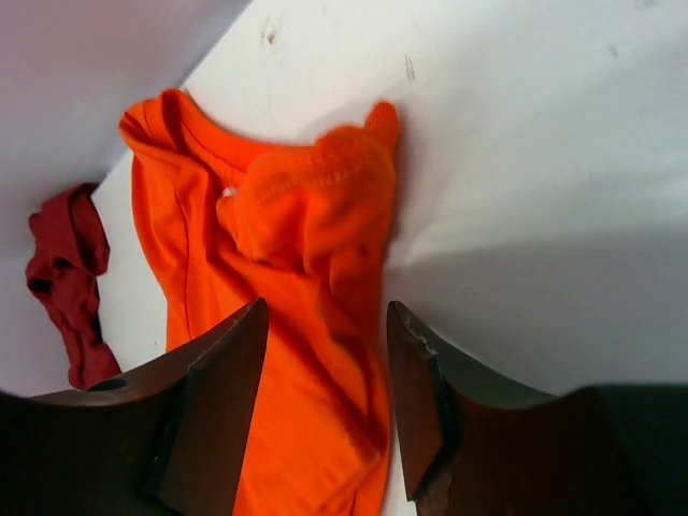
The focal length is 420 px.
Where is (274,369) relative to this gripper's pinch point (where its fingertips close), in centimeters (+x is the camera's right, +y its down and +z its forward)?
(-2.4, 2.9, 3.5)

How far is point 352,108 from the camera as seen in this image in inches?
6.15

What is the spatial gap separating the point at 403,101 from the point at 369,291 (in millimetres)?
67

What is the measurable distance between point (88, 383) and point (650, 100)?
0.79m

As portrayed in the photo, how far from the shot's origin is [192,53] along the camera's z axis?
242 mm

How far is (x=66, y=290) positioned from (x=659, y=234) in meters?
0.66

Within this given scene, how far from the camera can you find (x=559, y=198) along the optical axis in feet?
0.35

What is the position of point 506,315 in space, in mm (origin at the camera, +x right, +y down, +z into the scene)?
(48, 15, 124)

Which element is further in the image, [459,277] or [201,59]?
[201,59]

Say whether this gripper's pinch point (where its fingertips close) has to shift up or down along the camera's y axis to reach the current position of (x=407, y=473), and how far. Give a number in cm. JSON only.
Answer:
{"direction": "down", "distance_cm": 3.8}

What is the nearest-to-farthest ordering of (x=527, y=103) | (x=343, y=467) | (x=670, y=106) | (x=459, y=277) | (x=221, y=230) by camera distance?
(x=670, y=106) → (x=527, y=103) → (x=459, y=277) → (x=343, y=467) → (x=221, y=230)

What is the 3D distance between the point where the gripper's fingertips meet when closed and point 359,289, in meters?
0.01

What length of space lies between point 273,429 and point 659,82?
18.8cm

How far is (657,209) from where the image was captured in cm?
9.3

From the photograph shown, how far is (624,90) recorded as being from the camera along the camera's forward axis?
94mm

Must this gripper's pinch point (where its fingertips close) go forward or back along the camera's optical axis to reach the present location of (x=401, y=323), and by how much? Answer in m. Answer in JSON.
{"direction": "back", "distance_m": 0.026}

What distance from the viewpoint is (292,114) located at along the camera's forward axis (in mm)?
183

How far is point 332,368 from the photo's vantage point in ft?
0.53

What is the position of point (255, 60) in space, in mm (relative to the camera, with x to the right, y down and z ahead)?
(-42, -96, 197)

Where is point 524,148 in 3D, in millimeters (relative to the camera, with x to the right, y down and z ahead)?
(48, -31, 112)

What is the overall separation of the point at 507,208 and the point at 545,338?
38mm

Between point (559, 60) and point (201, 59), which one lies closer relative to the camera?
point (559, 60)

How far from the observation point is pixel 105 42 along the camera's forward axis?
216 mm

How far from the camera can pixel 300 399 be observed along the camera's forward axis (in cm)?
17.5

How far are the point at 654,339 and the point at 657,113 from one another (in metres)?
0.05

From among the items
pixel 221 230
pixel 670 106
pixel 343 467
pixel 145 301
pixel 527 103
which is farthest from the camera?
pixel 145 301
